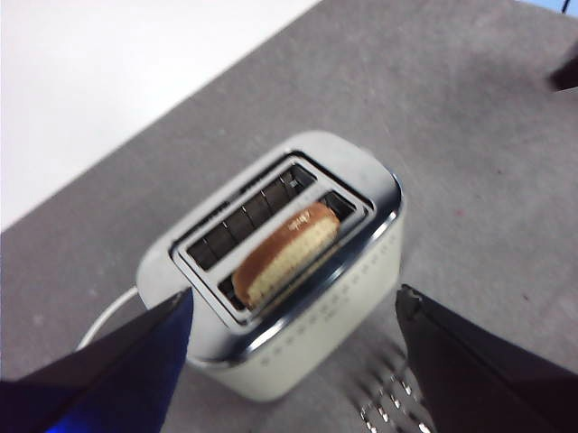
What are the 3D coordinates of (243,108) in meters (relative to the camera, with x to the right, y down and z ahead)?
(-0.096, -0.198, 0.749)

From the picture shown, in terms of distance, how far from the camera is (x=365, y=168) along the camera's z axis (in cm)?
40.1

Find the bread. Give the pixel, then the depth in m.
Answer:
(287, 253), 0.320 m

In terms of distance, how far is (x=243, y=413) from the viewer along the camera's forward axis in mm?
473

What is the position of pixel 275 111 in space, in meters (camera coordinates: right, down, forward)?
(-0.035, -0.188, 0.729)

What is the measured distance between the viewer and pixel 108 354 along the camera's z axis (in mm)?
89

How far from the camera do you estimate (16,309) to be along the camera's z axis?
61.1 cm

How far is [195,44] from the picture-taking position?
0.747 metres

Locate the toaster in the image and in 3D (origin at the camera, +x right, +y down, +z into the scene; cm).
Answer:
(298, 361), at (0.3, 14.5, 41.2)

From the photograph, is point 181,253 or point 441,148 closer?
point 181,253

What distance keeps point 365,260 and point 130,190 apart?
1.576 feet

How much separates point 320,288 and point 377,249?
2.63 inches

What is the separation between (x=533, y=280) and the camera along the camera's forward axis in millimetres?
489

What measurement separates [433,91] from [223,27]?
0.399 m

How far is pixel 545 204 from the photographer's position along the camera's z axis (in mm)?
540

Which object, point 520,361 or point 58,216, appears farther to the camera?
point 58,216

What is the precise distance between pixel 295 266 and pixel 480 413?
254 millimetres

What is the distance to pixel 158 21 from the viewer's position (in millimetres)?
676

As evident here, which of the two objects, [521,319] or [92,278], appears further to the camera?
[92,278]
